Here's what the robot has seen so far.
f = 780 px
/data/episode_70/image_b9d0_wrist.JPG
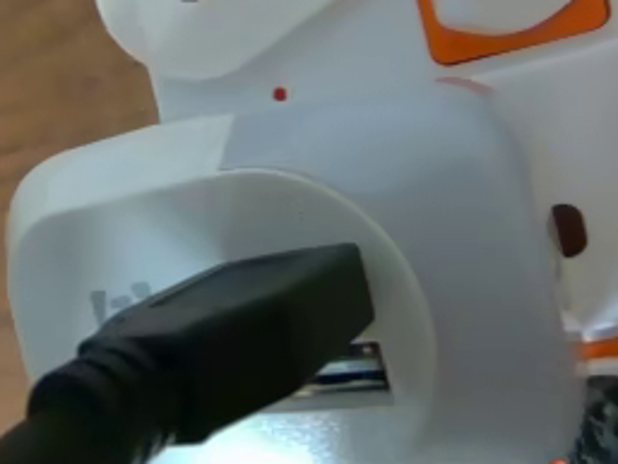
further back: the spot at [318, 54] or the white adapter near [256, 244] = spot at [318, 54]
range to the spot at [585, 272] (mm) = 107
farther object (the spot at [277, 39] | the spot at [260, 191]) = spot at [277, 39]
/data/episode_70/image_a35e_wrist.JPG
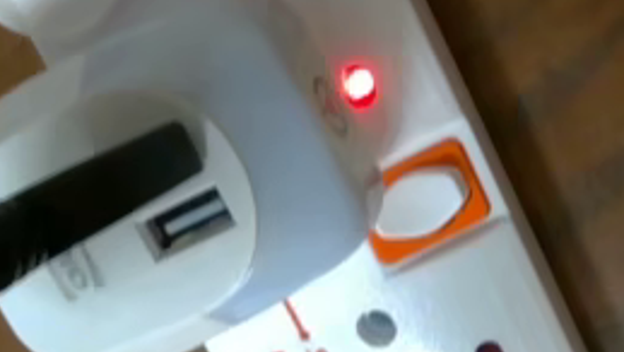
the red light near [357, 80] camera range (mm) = 136
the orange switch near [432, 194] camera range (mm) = 138
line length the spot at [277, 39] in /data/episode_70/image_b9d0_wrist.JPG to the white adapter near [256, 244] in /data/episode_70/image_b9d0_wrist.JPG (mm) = 40
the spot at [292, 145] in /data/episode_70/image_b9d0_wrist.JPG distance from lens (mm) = 83
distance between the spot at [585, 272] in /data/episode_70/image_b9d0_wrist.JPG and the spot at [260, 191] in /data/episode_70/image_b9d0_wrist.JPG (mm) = 48
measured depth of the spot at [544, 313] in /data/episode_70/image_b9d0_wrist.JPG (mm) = 80
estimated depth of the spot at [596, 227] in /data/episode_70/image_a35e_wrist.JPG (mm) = 156
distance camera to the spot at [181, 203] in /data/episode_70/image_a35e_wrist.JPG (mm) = 112
